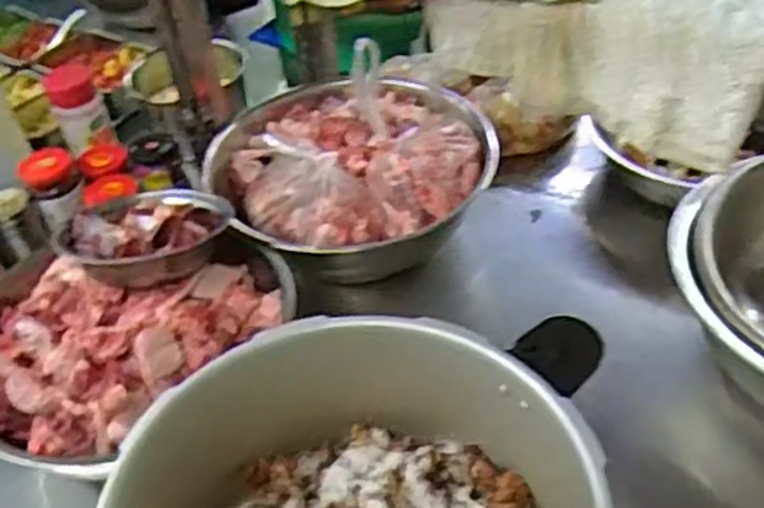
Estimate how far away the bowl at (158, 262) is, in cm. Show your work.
Endpoints: (54, 252), (230, 204)
Actual size ≈ 19.4 cm
Size in the image = √((230 − 54)² + (252 − 204)²) = 182 px
Focal length ≈ 830 px
Distance = focal length × actual size / size in the image = 830 × 19.4 / 182 = 88.5 cm
